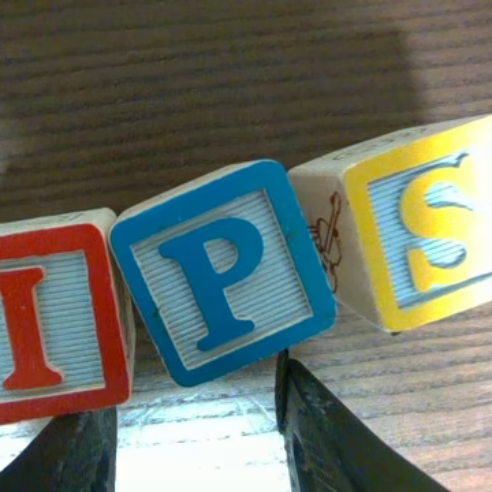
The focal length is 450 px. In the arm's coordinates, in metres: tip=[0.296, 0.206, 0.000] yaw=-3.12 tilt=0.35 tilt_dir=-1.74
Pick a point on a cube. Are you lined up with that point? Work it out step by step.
Cube: at (211, 243)
Going straight down, the gripper lands at: (183, 389)
Gap right in the image ≈ 0.002 m
Gap up in the image ≈ 0.037 m
Image right, in the arm's axes = (cos(yaw), sin(yaw)) = (cos(-3.12), sin(-3.12)) = (-1.000, -0.022)
Image up, in the arm's axes = (-sin(yaw), cos(yaw)) = (0.022, -1.000)
Move = gap right * image right + gap up * image up = 0.002 * (-1.000, -0.022) + 0.037 * (0.022, -1.000) = (-0.001, -0.037) m
Goal = tip + move = (0.296, 0.206) + (-0.001, -0.037) = (0.295, 0.169) m
Length of the move = sqrt((-0.001)^2 + (-0.037)^2) = 0.037 m
Lined up (within 0.02 m)? 0.037 >= 0.02, so no
